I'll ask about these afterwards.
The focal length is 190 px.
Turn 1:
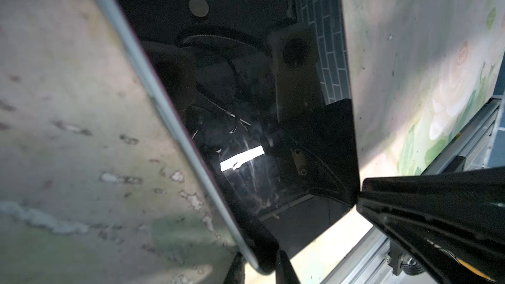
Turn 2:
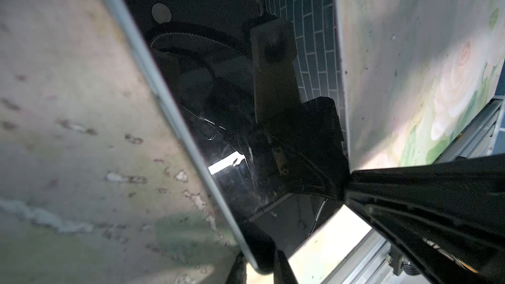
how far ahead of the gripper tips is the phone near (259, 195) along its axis 9 mm.
